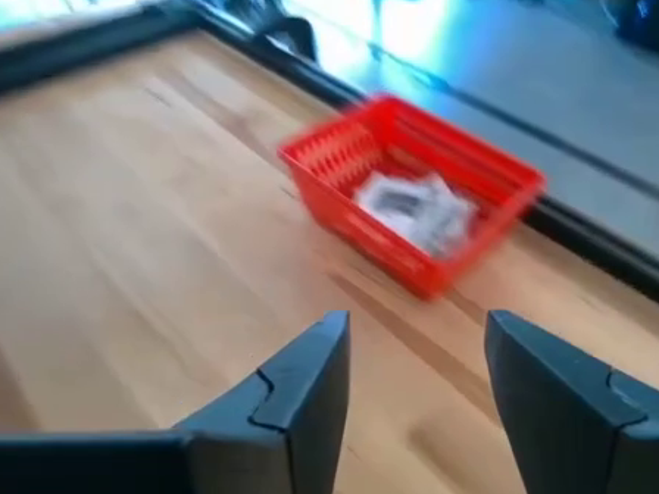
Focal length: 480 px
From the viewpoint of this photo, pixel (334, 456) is 0.09 m away.
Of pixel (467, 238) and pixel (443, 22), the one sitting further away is pixel (443, 22).
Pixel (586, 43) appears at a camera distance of 2.47 m.
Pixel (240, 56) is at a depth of 0.55 m.
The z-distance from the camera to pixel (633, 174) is 1.72 m.
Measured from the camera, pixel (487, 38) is 2.56 m away.
